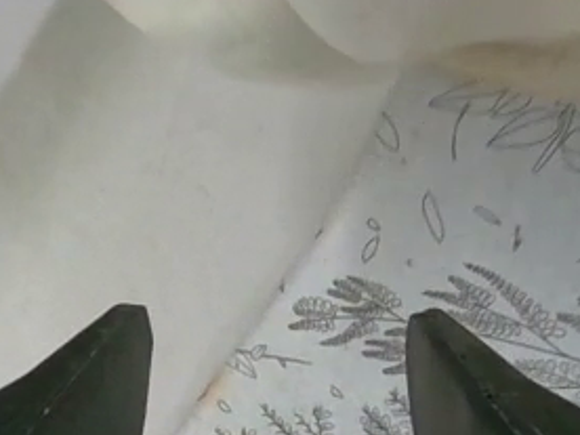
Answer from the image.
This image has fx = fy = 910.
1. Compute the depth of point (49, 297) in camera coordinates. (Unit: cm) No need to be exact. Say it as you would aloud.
Twenty-nine centimetres
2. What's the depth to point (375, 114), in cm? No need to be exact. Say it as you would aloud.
Twenty-three centimetres
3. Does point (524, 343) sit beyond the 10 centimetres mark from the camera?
Yes
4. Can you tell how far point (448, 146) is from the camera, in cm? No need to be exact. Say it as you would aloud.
Twenty-three centimetres
